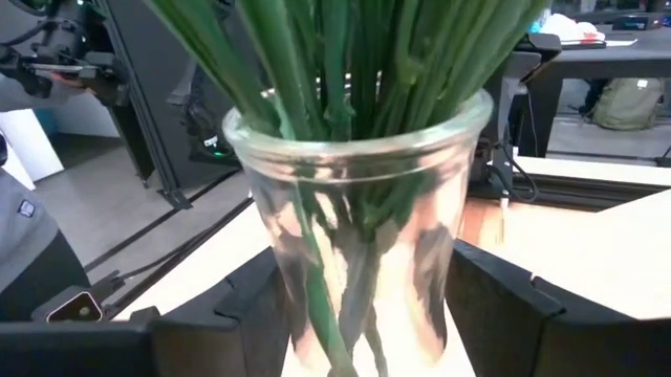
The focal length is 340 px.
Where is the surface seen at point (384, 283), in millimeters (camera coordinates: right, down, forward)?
(9, 21, 74)

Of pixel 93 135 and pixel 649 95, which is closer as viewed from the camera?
pixel 649 95

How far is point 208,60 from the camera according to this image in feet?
0.197

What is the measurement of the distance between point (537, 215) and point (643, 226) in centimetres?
28.9

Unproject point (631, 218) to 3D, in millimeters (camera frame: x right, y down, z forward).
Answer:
(213, 22, 247)

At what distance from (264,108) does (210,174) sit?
3048 millimetres

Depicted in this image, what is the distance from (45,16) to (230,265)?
60.0cm

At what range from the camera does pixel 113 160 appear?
3.713m

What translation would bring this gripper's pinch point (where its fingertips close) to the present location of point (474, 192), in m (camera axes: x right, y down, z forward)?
(0.211, -0.013, 0.458)

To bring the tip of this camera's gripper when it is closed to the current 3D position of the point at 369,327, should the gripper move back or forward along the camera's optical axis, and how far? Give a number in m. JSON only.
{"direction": "back", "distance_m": 0.031}

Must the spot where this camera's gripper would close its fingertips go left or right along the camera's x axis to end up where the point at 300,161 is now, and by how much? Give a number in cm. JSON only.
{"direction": "left", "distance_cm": 1.8}

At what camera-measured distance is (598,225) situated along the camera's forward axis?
24.2 centimetres

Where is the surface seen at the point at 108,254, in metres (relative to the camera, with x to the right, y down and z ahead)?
(-1.513, 0.431, 2.176)

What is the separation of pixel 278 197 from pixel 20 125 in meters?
4.478

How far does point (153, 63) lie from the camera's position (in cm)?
229.8

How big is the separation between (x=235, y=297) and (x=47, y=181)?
4.390 meters

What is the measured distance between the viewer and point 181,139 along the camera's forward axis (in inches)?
103.22

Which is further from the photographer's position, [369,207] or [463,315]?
[463,315]

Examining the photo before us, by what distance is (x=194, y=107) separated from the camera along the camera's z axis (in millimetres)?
770

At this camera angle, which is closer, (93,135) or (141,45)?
(141,45)

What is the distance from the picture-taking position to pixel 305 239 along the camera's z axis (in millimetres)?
71

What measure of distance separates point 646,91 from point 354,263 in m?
3.526

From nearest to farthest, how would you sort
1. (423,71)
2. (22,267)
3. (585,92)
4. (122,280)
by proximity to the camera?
1. (423,71)
2. (122,280)
3. (22,267)
4. (585,92)

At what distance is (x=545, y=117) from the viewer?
2.890 ft

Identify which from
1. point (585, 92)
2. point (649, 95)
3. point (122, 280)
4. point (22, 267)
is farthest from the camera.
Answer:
point (585, 92)

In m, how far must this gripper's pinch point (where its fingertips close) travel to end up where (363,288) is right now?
0.036

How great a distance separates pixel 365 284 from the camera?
74 millimetres
